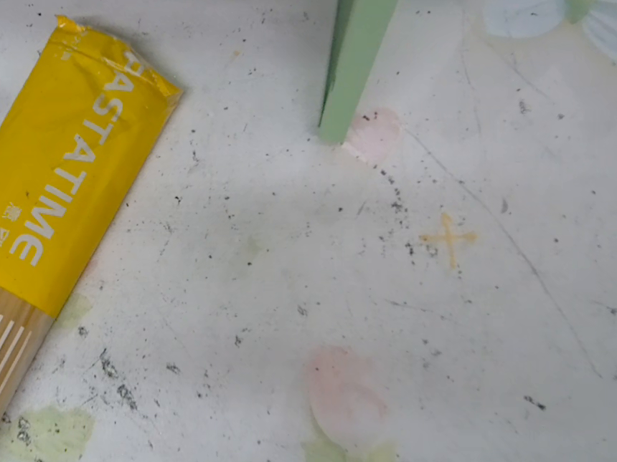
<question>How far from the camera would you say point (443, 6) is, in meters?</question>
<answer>0.318</answer>
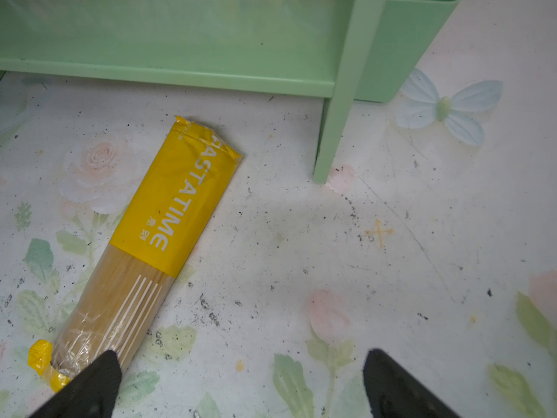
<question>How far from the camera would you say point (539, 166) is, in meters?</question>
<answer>0.285</answer>
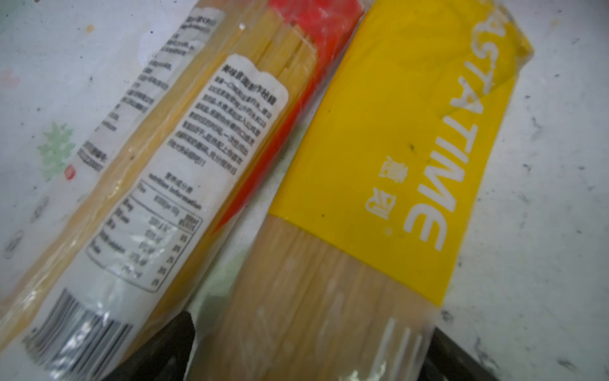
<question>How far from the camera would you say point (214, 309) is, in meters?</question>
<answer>0.103</answer>
